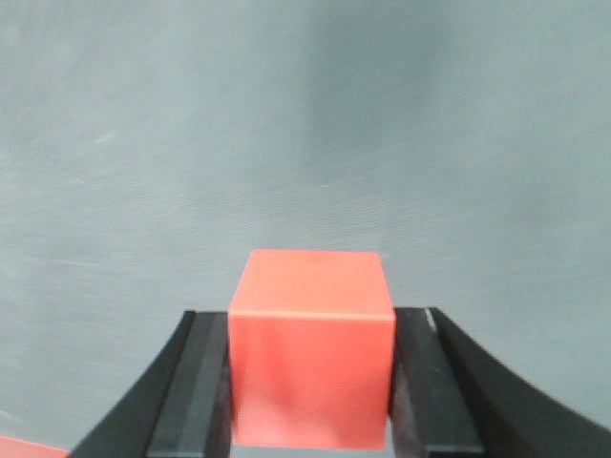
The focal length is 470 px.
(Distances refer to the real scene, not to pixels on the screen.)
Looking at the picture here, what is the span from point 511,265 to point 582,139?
6.6 cm

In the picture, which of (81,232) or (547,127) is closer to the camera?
(547,127)

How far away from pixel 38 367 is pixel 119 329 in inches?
2.26

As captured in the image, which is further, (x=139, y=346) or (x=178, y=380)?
(x=139, y=346)

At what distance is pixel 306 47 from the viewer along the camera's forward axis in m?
0.23

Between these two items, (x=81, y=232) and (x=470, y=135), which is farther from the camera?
(x=81, y=232)

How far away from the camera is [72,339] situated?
10.54 inches

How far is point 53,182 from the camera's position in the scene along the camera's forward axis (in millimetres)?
258

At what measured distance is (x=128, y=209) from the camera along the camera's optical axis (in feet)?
0.83

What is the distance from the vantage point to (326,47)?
8.95 inches

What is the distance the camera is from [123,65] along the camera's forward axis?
0.24 meters

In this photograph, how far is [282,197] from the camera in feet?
0.79

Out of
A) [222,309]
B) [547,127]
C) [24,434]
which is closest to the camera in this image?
[547,127]

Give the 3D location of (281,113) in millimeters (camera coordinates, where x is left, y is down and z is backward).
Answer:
(12, -50, -235)

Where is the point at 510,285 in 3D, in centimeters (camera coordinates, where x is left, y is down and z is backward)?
(-9.8, 3.5, -22.8)

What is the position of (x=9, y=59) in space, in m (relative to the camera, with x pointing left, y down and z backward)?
(0.157, -0.082, -0.252)

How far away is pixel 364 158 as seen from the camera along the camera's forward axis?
0.760 feet

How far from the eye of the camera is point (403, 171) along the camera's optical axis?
0.753 feet

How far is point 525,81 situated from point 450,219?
7.1 cm

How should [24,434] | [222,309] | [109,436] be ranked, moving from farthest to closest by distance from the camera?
[24,434] → [222,309] → [109,436]

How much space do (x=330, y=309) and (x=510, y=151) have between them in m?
0.16

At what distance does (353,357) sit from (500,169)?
0.510ft

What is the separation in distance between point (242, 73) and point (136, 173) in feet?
0.25
